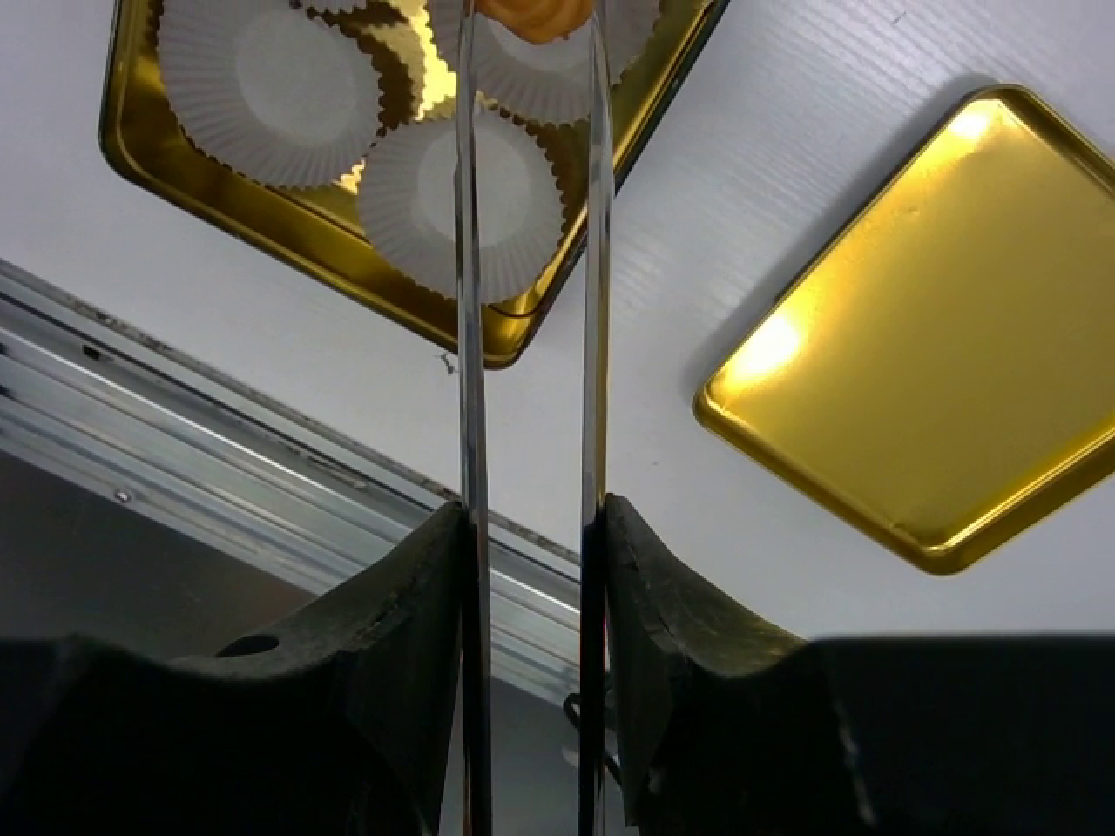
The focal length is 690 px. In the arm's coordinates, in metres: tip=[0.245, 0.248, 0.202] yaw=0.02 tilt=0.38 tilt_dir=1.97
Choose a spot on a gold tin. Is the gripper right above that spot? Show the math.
Gold tin: at (927, 382)
Where the gripper would land: (605, 271)
Error right in the picture ≈ 0.145 m
Error up in the picture ≈ -0.048 m
Picture right, in the arm's axes = (cos(yaw), sin(yaw)) = (cos(0.02), sin(0.02)) = (1.000, 0.020)
Picture up, in the arm's axes = (-sin(yaw), cos(yaw)) = (-0.020, 1.000)
Move = error right × picture right + error up × picture up = 0.145 × (1.000, 0.020) + (-0.048) × (-0.020, 1.000) = (0.146, -0.045) m
Target = tip + move = (0.245, 0.248) + (0.146, -0.045) = (0.391, 0.203) m
Distance to move = √(0.146² + (-0.045)²) = 0.153 m
Lined up (within 0.02 m)? 0.153 ≥ 0.02, so no
